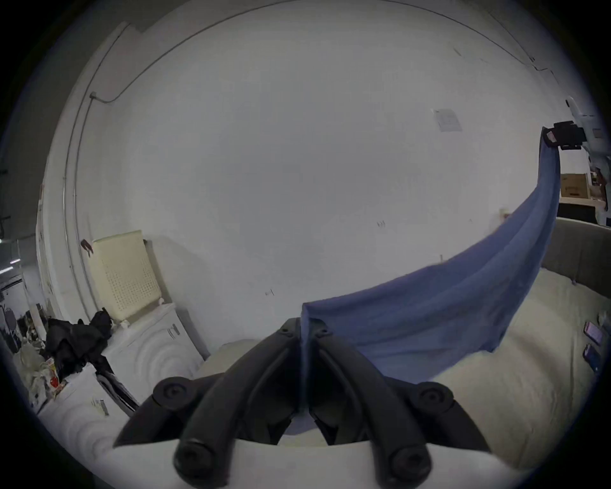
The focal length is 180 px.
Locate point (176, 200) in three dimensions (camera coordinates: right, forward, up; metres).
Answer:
(-0.760, 0.862, 0.261)

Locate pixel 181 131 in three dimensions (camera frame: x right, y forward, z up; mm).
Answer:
(-763, 786, 695)

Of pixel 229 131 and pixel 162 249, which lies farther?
pixel 162 249

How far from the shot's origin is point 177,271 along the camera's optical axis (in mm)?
939

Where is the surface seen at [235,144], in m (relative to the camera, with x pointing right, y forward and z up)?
(-0.361, 0.795, 0.519)

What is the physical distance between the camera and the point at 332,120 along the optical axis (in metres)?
0.755

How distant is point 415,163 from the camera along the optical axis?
0.766 meters

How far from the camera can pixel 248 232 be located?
2.847 feet

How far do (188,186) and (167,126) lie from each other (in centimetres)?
51.3

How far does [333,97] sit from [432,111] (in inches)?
24.22

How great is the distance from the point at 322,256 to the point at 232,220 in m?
0.484

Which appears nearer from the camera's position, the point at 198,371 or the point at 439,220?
the point at 198,371

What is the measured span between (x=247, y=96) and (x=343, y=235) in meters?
0.936

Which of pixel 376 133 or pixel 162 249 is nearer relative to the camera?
pixel 376 133

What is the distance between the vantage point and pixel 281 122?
0.768 metres

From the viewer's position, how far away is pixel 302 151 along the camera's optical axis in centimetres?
79.0

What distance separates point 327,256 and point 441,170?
80.4 cm

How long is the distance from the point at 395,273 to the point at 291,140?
852mm

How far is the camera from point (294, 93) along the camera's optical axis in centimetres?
73.5

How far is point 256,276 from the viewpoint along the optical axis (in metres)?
0.904

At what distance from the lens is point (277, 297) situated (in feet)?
3.001
